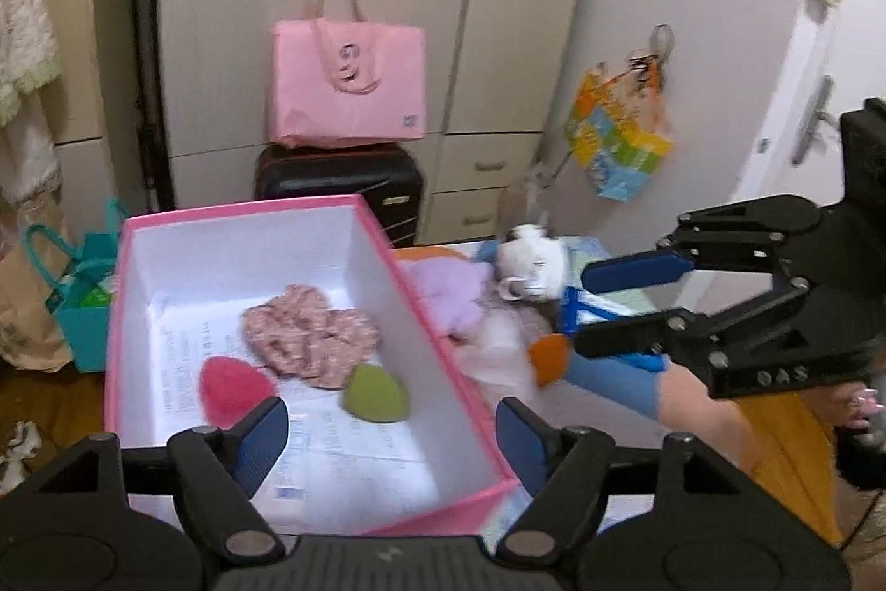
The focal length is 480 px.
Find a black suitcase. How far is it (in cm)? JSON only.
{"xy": [383, 173], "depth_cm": 97.2}
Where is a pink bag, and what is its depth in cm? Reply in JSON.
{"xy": [348, 83], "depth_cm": 90.1}
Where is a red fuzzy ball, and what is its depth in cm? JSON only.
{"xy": [230, 386], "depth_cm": 33.2}
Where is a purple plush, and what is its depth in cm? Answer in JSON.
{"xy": [450, 285], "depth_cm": 46.1}
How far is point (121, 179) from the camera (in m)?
1.086
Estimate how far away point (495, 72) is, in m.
1.128
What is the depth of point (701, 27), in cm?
71.8
